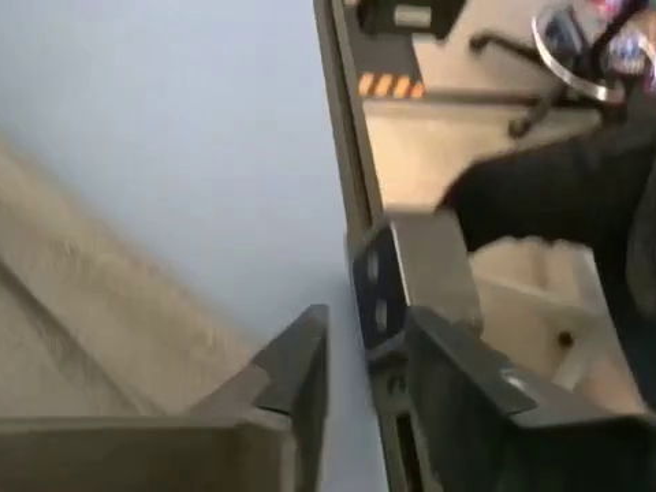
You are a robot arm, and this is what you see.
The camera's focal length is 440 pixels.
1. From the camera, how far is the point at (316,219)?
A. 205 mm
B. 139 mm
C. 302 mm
A
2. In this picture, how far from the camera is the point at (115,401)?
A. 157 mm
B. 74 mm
A
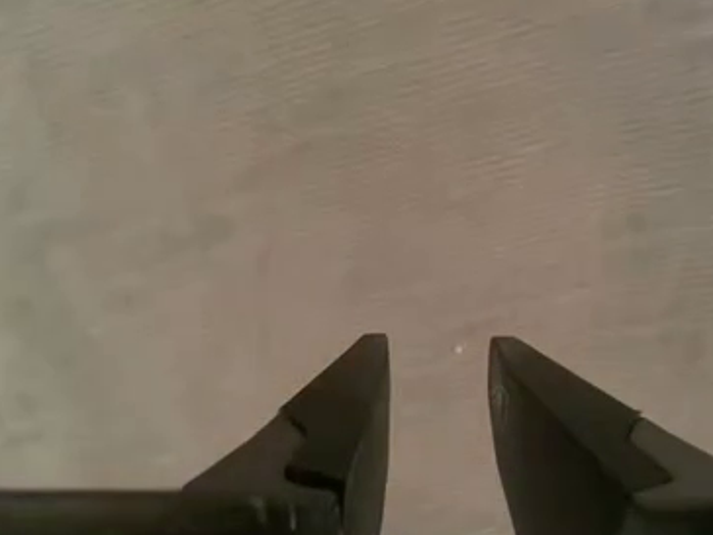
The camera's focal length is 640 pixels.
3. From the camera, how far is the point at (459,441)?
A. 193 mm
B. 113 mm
A
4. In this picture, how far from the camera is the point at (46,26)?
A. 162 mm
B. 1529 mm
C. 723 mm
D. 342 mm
A
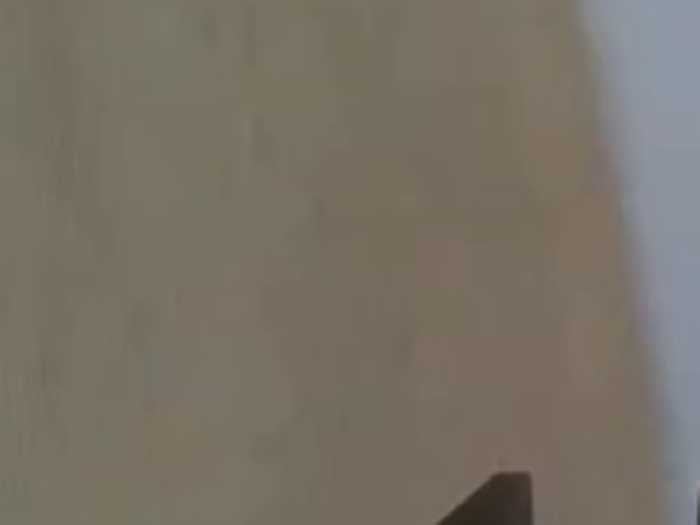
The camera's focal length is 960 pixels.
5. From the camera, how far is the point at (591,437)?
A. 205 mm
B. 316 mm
A
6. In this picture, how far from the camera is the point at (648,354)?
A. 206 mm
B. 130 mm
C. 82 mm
A
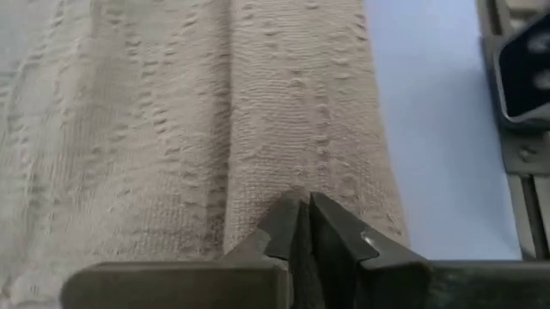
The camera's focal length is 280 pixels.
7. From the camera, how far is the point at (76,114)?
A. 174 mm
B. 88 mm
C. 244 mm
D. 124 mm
D
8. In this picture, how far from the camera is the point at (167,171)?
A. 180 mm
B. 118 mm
B
